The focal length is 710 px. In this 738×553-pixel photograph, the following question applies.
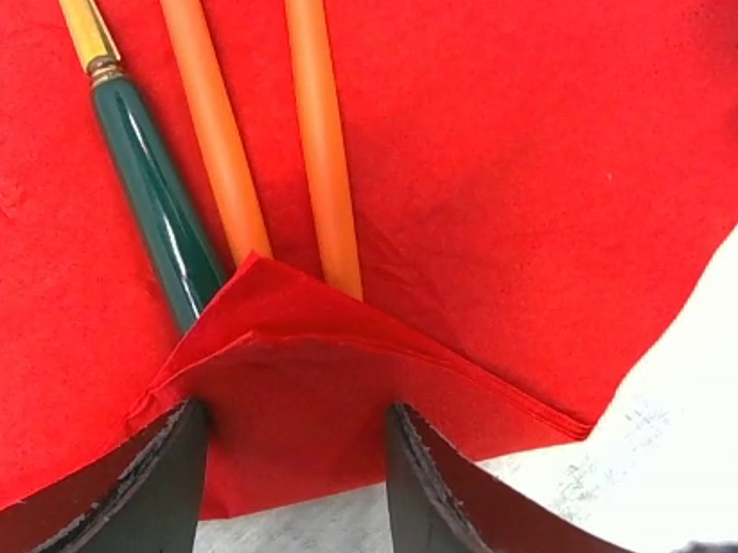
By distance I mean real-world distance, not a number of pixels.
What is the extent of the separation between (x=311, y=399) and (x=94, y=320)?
50 mm

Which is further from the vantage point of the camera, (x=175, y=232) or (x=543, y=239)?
(x=543, y=239)

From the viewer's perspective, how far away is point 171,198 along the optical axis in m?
0.141

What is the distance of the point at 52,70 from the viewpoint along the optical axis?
143 millimetres

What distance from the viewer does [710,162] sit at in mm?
166

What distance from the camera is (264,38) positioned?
5.88 inches

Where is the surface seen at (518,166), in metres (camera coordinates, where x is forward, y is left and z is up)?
(0.159, -0.032, 0.024)

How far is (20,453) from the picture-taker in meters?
0.146

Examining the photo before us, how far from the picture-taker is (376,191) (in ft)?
0.507

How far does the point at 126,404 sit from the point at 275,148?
0.064m

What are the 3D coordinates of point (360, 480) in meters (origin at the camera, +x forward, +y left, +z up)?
(0.154, 0.002, -0.045)

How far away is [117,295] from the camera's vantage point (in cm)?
14.7

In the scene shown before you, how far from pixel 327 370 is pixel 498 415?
0.040 m

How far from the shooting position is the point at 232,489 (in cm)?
15.0

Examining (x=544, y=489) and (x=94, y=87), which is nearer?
(x=94, y=87)

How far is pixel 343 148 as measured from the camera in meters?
0.150

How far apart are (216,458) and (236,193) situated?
0.056m

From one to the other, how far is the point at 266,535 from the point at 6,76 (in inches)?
4.46

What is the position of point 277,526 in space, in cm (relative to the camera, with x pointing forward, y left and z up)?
(15.7, 2.1, -5.7)

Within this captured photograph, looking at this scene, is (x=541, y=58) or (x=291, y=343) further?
(x=541, y=58)

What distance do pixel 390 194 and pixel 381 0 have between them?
0.132 ft
